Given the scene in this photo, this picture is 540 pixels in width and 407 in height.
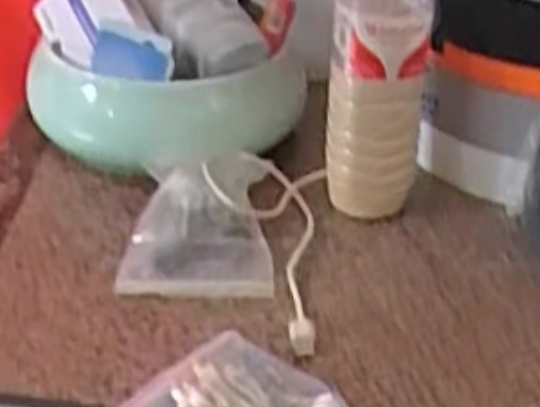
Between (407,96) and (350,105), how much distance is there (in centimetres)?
4.0

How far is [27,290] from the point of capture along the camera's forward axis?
690 millimetres

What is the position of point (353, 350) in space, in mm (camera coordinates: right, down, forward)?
(50, 88, 654)

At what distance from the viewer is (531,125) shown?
73.4 centimetres

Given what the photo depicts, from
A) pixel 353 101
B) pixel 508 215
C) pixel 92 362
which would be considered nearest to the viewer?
pixel 92 362

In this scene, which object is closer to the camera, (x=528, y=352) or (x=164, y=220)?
(x=528, y=352)

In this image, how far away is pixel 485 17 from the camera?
72.8 cm

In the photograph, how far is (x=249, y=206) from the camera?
74.8 cm

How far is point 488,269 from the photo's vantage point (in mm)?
732

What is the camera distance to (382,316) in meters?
0.685

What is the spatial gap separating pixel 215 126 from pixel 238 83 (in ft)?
0.123

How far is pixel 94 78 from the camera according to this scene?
793 mm

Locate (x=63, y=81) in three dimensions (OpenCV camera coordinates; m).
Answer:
(-0.147, -0.087, 0.810)

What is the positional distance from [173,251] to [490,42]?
0.251 metres

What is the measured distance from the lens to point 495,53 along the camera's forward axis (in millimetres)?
733

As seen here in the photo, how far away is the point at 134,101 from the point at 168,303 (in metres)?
0.180

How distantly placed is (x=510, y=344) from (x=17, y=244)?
0.327 metres

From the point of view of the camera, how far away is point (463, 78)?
2.442ft

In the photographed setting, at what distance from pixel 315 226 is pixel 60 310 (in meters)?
0.183

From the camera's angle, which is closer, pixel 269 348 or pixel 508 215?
pixel 269 348

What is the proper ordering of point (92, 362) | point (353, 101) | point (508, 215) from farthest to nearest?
point (508, 215)
point (353, 101)
point (92, 362)

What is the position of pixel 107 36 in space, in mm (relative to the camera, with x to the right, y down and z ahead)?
(-114, -117, 790)

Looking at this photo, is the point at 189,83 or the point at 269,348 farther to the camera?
the point at 189,83
